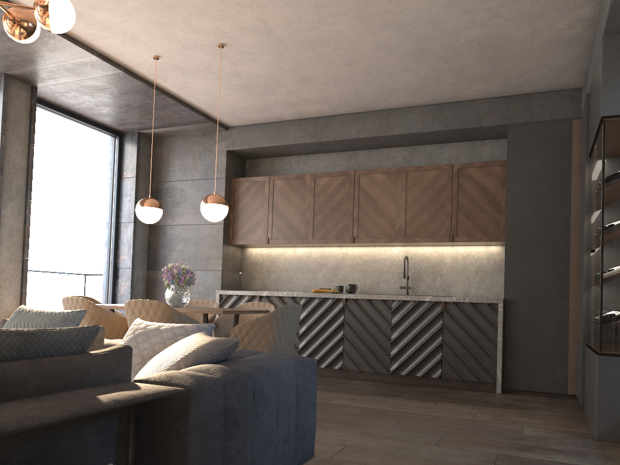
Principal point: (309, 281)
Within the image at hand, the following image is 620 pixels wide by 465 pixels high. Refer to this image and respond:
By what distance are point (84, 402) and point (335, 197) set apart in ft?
17.2

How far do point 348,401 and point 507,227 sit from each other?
2.45 m

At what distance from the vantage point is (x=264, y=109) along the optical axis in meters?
6.20

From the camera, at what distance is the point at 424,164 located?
6.34m

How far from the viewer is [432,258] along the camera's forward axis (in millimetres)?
6256

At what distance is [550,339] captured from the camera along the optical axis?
5.26 metres

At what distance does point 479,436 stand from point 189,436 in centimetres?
241

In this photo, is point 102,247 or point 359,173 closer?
point 359,173

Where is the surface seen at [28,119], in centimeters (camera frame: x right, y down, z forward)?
(-293, -169, 556)

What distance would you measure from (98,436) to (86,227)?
18.1 ft

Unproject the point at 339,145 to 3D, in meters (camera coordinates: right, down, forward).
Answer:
(0.36, -1.65, 6.49)

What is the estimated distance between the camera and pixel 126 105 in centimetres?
606

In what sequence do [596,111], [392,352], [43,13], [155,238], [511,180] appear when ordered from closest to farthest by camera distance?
1. [43,13]
2. [596,111]
3. [511,180]
4. [392,352]
5. [155,238]

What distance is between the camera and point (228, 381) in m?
1.99

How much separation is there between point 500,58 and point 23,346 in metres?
4.59

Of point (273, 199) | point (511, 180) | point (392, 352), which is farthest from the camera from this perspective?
point (273, 199)

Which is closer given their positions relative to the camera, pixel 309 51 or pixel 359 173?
pixel 309 51

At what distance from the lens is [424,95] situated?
561 centimetres

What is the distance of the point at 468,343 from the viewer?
551 cm

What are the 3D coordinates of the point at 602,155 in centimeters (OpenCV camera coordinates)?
(199, -86, 364)

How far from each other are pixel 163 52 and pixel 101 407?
13.9ft

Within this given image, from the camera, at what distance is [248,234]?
22.5ft

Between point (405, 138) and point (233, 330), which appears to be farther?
point (405, 138)
